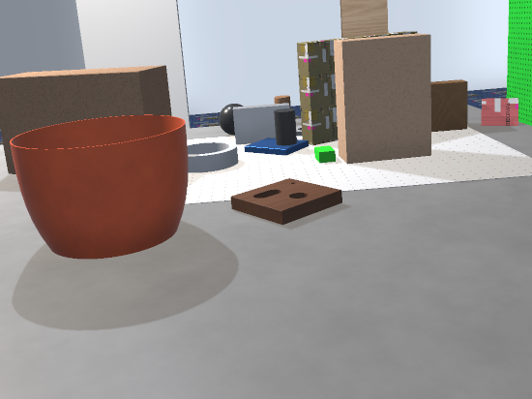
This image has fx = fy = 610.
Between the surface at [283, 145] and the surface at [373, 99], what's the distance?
about 175 mm

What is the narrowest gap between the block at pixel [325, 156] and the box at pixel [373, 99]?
about 11 mm

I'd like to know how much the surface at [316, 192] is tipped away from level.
about 1°

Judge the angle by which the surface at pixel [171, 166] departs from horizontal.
about 87°

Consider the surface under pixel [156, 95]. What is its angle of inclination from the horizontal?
about 90°

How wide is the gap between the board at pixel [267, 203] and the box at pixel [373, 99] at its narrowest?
about 133 mm

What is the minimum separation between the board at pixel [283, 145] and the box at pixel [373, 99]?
about 77 mm

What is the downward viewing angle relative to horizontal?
about 17°

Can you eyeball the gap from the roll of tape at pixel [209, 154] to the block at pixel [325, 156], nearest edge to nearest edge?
about 112 mm

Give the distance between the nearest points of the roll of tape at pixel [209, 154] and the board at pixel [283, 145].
about 35 mm

